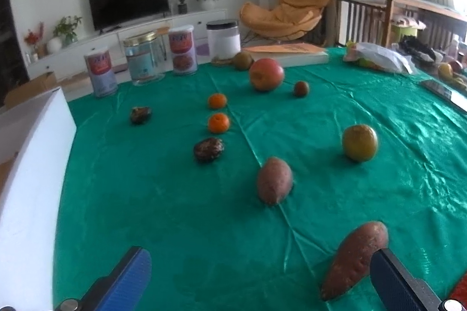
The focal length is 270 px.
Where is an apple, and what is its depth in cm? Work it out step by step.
Position in the image: (266, 73)
Opposite edges: (249, 74), (284, 74)
Apparent size = 284 − 249 = 35 px
Actual size ≈ 6.7 cm
Depth = focal length × actual size ÷ apparent size = 270 × 6.7 ÷ 35 = 51.7 cm
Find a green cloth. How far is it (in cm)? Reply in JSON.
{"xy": [230, 309], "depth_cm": 20.4}
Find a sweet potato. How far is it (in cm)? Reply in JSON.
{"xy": [349, 266], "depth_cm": 20.0}
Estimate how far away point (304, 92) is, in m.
0.477
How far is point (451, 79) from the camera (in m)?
0.698
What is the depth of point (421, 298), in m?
0.069
